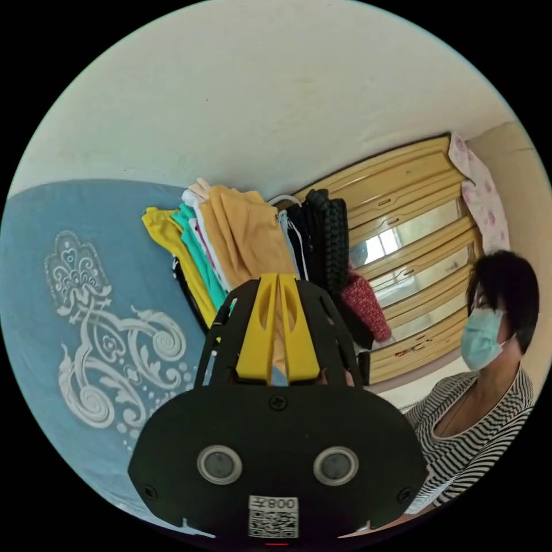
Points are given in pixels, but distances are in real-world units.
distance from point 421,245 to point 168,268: 1.59 m.
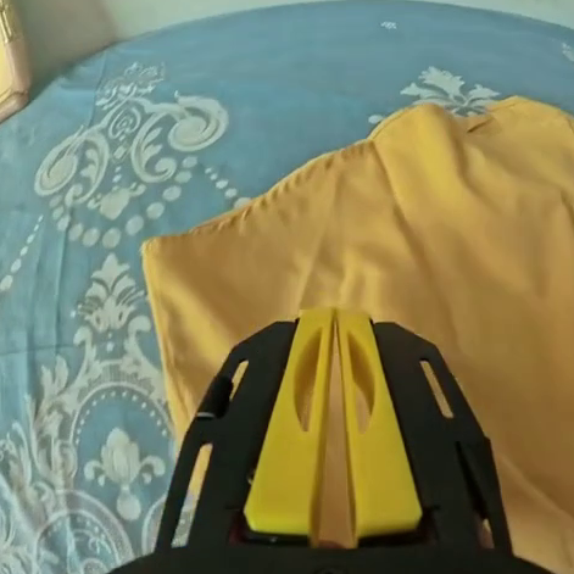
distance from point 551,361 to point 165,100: 0.58 m.
